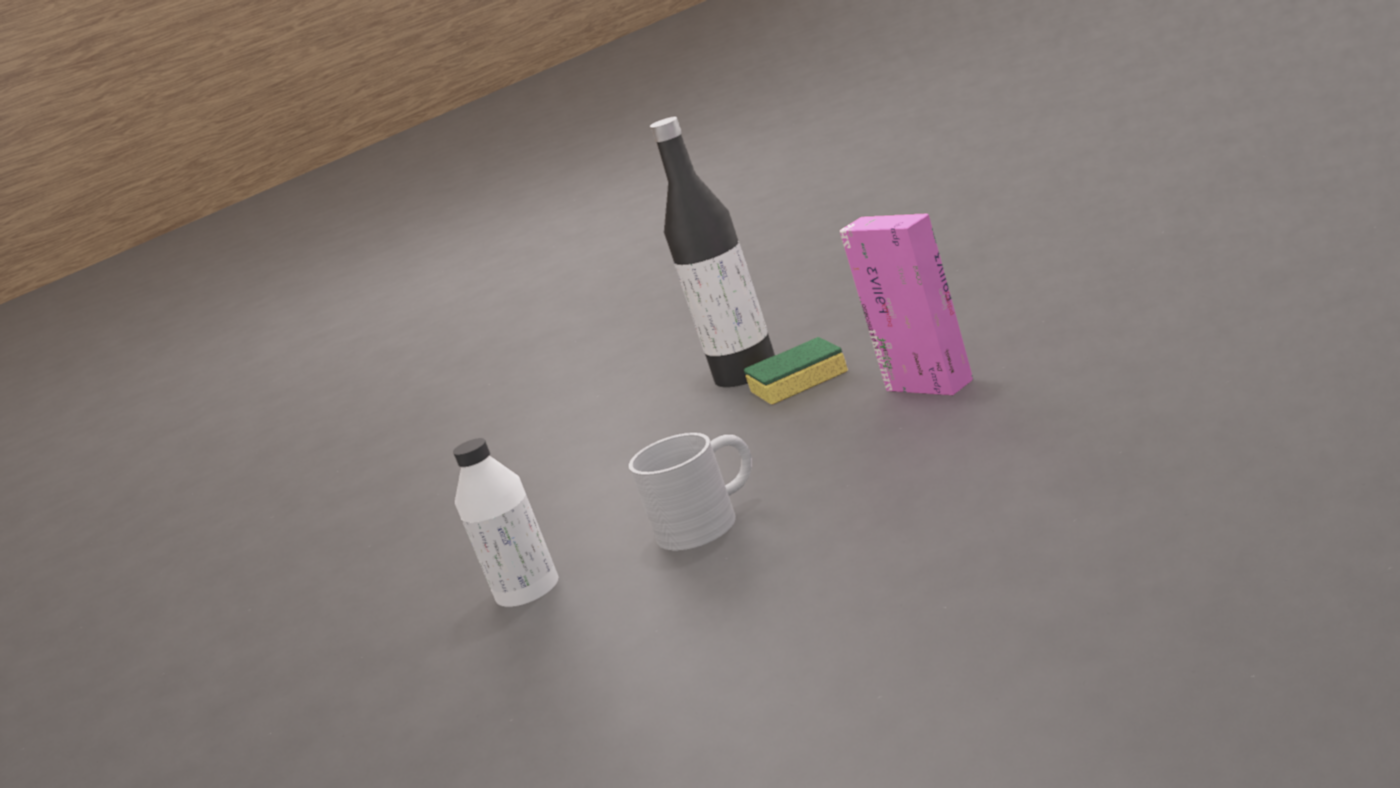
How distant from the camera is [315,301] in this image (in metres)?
2.791

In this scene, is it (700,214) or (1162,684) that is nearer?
(1162,684)

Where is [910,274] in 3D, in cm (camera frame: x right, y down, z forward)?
(20.1, -11.4, 138.8)

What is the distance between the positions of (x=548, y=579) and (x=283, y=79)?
3.710m

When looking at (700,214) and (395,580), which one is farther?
(700,214)

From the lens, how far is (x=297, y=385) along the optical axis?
2252 millimetres

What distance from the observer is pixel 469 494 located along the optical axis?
1.269 m

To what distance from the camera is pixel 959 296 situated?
1.678 metres

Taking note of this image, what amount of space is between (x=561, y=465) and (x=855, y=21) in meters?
2.655

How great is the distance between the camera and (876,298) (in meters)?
1.435

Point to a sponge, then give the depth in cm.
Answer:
[796, 370], 154.9 cm

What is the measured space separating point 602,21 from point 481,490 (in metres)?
4.405

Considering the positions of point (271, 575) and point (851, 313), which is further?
point (851, 313)

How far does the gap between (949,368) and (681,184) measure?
1.204 ft

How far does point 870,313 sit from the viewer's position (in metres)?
1.451

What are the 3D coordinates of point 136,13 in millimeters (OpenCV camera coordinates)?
(-1669, -1127, 4315)

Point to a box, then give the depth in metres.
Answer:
(907, 304), 1.409 metres

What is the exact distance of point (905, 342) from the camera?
1.435 meters

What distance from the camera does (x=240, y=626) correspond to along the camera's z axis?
145.4 cm
